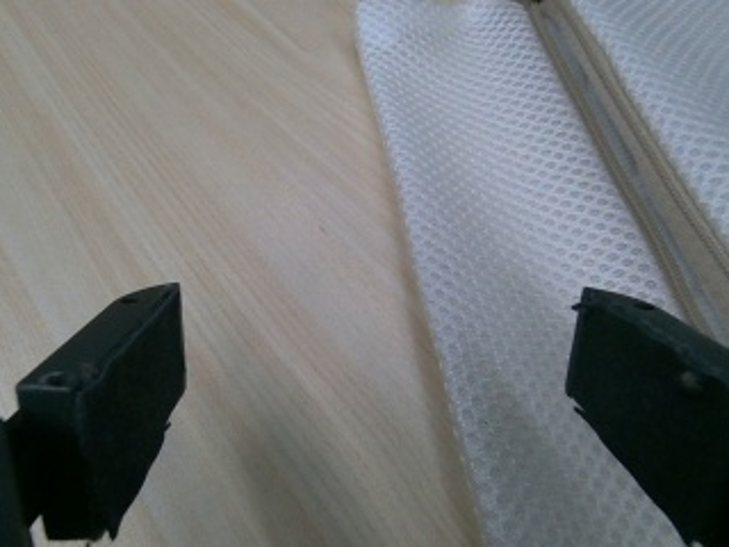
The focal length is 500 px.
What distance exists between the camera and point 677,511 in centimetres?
7.3

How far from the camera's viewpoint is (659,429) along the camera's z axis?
7.5cm

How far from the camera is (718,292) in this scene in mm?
126

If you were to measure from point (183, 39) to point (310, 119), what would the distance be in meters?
0.067

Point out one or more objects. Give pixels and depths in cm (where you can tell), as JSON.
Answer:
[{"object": "mesh", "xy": [515, 263]}, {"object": "tan zipper", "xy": [632, 160], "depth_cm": 14.9}]

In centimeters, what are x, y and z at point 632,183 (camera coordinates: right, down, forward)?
(7.6, -2.6, 14.8)

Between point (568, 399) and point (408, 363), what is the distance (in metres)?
0.040

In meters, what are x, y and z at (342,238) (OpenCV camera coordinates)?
(-0.007, -0.010, 0.147)

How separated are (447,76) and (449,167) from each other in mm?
41

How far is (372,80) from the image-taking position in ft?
0.569

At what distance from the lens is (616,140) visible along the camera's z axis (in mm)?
153

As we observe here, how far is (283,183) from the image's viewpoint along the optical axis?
15.6 cm

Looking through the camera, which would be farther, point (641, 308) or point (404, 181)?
point (404, 181)

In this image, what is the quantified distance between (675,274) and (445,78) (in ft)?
0.313

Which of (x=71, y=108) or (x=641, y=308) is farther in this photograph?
(x=71, y=108)

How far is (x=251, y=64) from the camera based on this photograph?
0.598ft

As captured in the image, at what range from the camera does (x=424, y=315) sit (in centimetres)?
13.6

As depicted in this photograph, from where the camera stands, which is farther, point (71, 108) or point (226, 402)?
point (71, 108)
